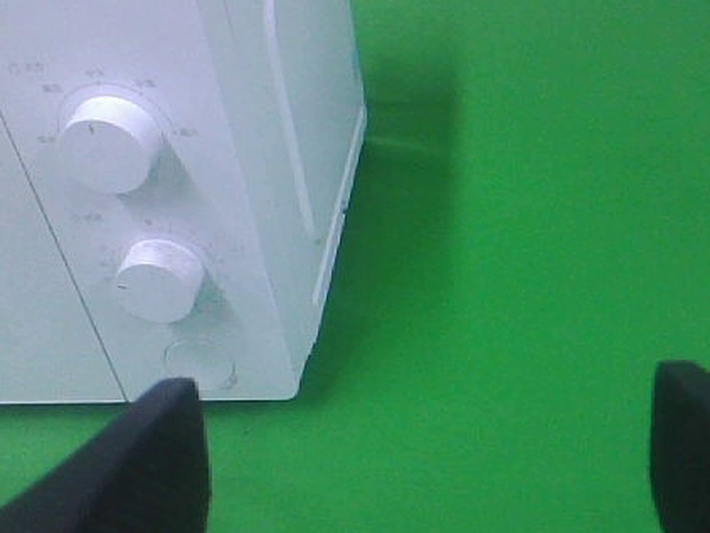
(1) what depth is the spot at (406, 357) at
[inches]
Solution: 18.4
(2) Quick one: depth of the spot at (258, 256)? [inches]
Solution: 15.0
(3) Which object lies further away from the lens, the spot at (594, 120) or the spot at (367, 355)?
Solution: spot at (594, 120)
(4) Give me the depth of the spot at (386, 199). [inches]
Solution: 22.6
